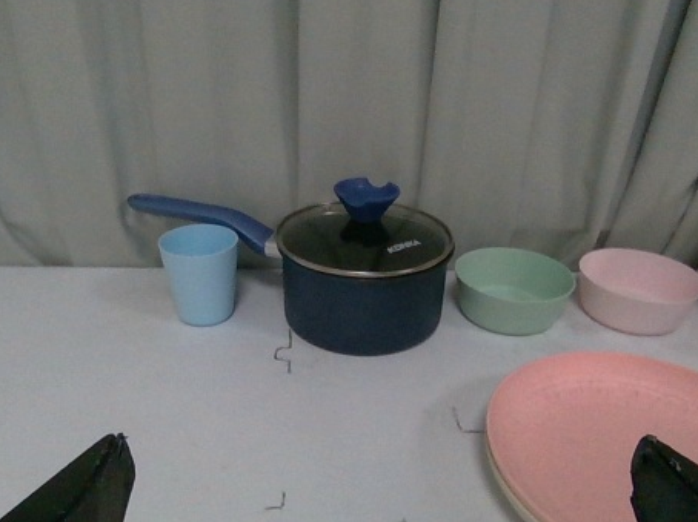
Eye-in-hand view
How much distance separates the camera from the surface at (641, 255)?
Approx. 27.1 in.

If I'm looking through this camera, how far away is the surface at (505, 349)?
Approx. 23.1 in.

Which object has the greater depth, the surface at (74, 284) or the surface at (255, 20)?
The surface at (74, 284).

Checking: how far is the surface at (641, 255) from the surface at (505, 349)?
Approx. 8.5 in.

